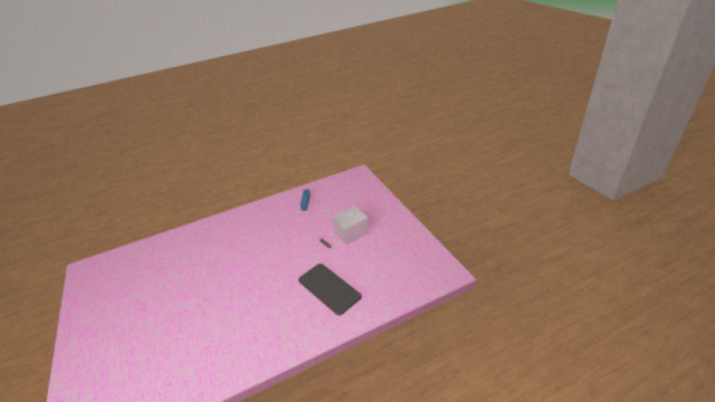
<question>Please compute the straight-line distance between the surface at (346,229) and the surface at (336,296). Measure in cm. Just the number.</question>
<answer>18.3</answer>
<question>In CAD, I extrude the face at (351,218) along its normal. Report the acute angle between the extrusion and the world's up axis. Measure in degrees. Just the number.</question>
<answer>0</answer>
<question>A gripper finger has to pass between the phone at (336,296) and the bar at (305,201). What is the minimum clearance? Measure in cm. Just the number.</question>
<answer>22.6</answer>
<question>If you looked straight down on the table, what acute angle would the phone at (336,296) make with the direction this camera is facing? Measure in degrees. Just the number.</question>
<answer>40</answer>
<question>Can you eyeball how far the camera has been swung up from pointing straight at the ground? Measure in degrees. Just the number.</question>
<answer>52</answer>
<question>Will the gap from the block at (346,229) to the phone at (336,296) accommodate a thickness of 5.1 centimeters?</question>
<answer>yes</answer>
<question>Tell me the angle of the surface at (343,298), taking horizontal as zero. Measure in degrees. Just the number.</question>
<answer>0</answer>
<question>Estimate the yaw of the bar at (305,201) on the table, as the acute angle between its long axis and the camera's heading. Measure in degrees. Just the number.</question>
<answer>6</answer>
